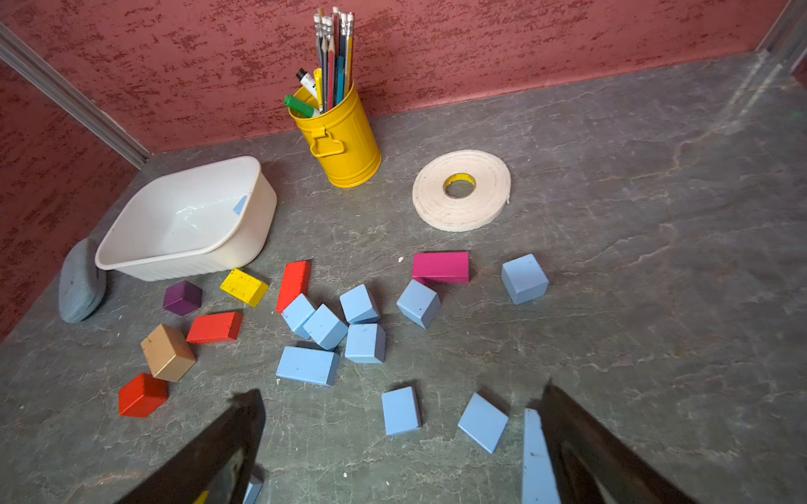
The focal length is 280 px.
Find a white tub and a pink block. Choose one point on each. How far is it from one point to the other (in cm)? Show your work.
White tub: at (178, 233), depth ~ 48.5 cm
Pink block: at (438, 266), depth ~ 30.7 cm
Offset across the image ~ 42.3 cm
Depth offset = 48.5 - 30.7 = 17.8 cm
Straight-line distance = sqrt(offset across the image**2 + depth offset**2) = sqrt(42.3**2 + 17.8**2) = 45.9 cm
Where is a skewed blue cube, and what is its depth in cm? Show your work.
Position in the image: (525, 280)
Edges: (517, 259), (532, 299)
Size in the image = sqrt((532 - 517)**2 + (299 - 259)**2) = 43 px
True size ~ 3.8 cm
Depth = focal length * true size / size in the image = 280 * 3.8 / 43 = 24.7 cm
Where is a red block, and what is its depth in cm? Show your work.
Position in the image: (144, 394)
Edges: (143, 373), (143, 417)
Size in the image = 417 - 373 = 44 px
True size ~ 4.6 cm
Depth = focal length * true size / size in the image = 280 * 4.6 / 44 = 29.3 cm
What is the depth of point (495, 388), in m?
0.248
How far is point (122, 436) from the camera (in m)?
0.316
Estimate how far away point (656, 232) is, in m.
0.279
